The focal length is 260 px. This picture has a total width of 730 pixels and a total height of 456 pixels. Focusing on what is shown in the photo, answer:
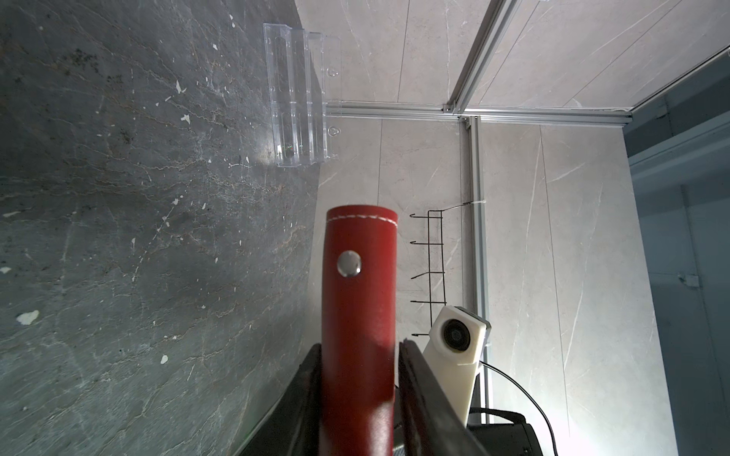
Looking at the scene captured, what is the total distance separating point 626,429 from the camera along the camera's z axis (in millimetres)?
630

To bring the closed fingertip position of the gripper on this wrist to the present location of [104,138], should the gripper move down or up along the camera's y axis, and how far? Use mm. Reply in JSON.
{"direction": "up", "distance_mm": 99}

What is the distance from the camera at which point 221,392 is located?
313 mm

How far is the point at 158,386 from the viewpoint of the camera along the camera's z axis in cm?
22.1

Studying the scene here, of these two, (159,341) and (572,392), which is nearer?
(159,341)

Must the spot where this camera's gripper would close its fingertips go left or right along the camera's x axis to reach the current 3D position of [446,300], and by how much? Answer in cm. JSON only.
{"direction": "right", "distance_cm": 22.8}

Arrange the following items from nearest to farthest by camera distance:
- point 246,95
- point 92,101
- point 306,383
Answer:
1. point 306,383
2. point 92,101
3. point 246,95

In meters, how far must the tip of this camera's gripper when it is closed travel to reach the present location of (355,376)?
0.020

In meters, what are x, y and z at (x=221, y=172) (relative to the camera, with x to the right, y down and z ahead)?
(-0.164, -0.047, 0.293)

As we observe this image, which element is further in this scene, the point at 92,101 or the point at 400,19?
the point at 400,19

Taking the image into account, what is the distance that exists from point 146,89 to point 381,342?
0.798 ft

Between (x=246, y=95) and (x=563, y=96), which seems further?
(x=563, y=96)

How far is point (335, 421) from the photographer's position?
0.075 m

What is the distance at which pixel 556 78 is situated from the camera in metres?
0.677

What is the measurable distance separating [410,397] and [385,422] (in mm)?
17

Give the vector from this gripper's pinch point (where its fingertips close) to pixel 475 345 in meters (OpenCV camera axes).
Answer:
(0.081, 0.036, 0.091)

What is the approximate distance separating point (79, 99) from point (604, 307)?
3.366ft

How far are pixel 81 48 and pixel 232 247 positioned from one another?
213mm

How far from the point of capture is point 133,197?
0.189 meters

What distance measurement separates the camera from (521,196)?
0.764 m

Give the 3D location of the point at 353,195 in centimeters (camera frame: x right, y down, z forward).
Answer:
(-3.6, -6.0, 79.8)

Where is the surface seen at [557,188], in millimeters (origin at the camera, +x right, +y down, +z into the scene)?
(580, -79, 765)

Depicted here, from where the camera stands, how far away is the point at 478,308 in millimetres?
680

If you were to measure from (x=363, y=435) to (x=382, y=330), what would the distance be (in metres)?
0.028

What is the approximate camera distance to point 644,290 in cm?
69.7

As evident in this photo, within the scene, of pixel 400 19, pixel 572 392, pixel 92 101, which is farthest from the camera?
pixel 572 392

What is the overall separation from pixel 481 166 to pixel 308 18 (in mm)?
576
